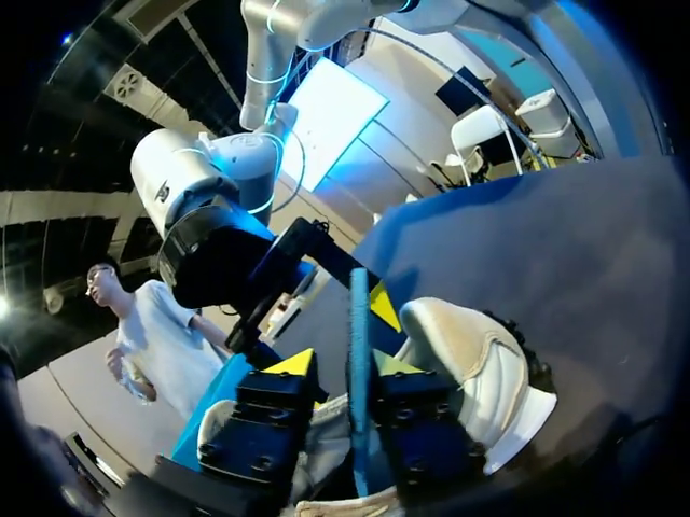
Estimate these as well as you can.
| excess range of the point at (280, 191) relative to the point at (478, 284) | 76 inches. |
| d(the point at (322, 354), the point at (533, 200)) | 19 inches. |
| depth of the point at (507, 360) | 3 inches. |
